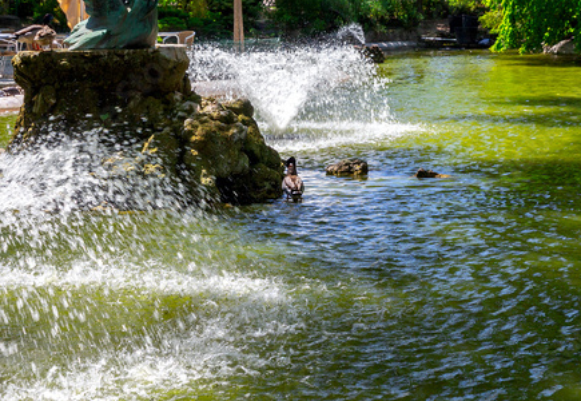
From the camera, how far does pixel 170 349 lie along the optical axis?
5.32 metres

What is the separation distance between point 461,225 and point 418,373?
3197mm

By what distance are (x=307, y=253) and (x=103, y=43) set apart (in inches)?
191

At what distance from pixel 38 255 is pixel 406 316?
9.11ft

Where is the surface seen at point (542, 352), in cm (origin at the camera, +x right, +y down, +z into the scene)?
(117, 70, 525)

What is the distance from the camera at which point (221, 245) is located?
24.9 ft

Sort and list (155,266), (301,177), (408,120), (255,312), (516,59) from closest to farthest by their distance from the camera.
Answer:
(255,312)
(155,266)
(301,177)
(408,120)
(516,59)

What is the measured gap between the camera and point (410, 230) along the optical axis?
7.89 meters

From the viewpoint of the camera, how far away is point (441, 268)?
6835 millimetres

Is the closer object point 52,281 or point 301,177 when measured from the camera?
point 52,281

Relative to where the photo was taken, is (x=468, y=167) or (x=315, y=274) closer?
(x=315, y=274)

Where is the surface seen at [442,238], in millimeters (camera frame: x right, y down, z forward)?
(1033, 255, 7630)

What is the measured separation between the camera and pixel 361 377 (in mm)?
4934

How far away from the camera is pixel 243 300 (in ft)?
20.2

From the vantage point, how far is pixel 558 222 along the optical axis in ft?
26.6

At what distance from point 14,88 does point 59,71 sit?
314 inches

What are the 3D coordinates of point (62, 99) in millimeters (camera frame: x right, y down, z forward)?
(-2156, -950, 10329)

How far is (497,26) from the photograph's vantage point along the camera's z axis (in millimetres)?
34520

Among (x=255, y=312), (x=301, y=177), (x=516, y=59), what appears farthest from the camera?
(x=516, y=59)

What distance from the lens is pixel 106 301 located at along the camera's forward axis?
20.3ft

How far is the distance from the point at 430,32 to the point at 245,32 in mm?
7907

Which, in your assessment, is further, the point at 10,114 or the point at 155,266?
the point at 10,114

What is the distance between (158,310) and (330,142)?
22.6 ft
